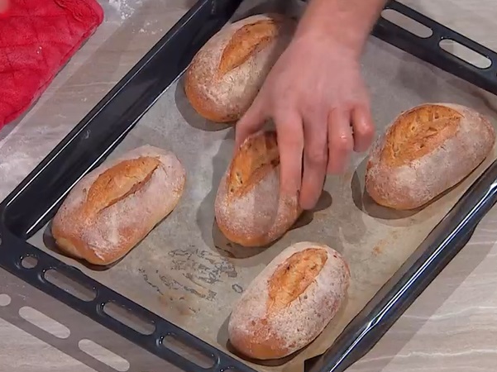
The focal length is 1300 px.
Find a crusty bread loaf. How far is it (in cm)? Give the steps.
Location: (118, 204)
Edges: (62, 250), (177, 158)
Span in the image = sqrt((177 - 62)**2 + (250 - 158)**2) = 147 px
Real span ~ 13.0 cm
Depth = focal length * real span / span in the image = 1300 * 13.0 / 147 = 115.0 cm
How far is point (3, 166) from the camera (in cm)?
123.9
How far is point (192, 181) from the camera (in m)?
1.199
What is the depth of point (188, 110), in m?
1.231
